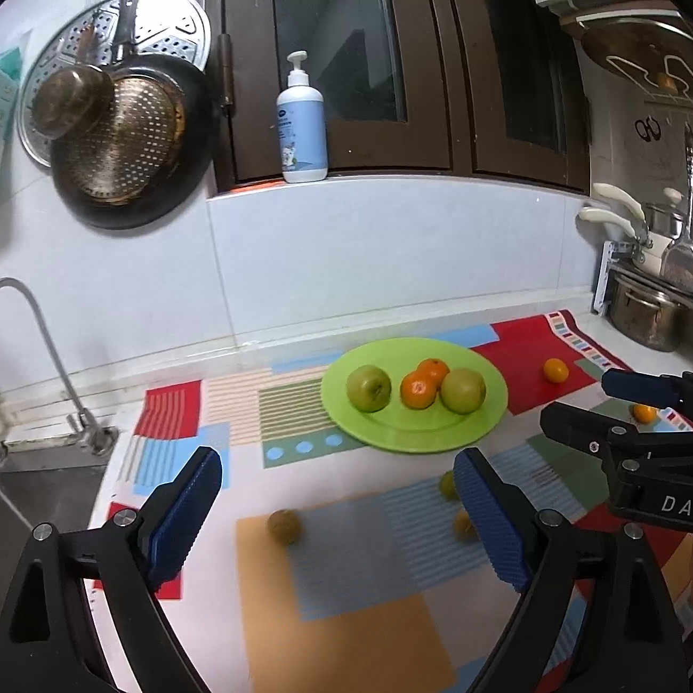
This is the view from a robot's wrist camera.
Wedging a spacer between the yellowish fruit at (555, 371) and the green apple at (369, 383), should it be placed just right or left of the yellowish fruit at (555, 371) in the image? -> Left.
Suppose something hits the green apple on the side opposite the yellowish fruit at (555, 371). Does the green apple move right or left in the image? -> Right.
